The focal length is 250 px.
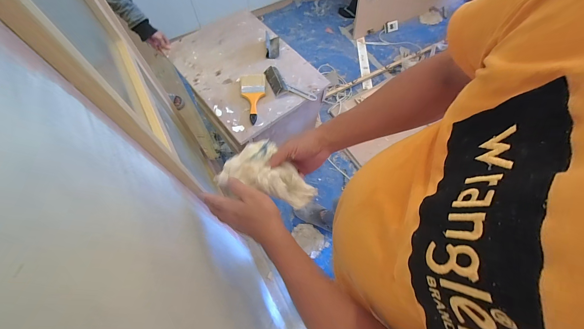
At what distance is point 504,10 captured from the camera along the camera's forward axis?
24.1 cm

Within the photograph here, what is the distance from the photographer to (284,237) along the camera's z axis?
0.369 metres

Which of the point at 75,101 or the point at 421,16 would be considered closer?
the point at 75,101

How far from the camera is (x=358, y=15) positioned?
1.885 meters

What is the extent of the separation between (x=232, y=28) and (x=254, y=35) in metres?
0.106

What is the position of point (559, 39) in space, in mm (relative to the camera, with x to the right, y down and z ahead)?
(168, -79, 158)

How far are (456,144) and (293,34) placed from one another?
203.9 centimetres

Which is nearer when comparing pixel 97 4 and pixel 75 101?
pixel 75 101

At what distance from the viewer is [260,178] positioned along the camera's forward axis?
1.467ft

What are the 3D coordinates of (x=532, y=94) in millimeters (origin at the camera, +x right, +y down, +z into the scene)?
(159, -46, 167)

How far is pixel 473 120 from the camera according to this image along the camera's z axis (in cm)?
20.9

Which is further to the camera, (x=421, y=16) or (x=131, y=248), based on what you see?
(x=421, y=16)

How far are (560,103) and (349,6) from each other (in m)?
2.468

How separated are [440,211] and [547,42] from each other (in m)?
0.129

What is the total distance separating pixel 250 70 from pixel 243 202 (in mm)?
770

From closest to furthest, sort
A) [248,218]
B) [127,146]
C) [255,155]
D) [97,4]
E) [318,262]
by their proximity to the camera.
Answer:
[127,146], [248,218], [255,155], [97,4], [318,262]

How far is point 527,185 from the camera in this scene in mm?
144

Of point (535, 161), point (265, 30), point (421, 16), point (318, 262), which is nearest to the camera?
point (535, 161)

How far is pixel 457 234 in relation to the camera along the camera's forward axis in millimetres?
167

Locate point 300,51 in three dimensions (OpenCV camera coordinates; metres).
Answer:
(0.065, -0.850, 1.904)

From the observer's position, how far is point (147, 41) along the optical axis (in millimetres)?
1043

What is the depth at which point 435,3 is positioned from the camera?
2143 mm

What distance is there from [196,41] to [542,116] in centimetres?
120.5
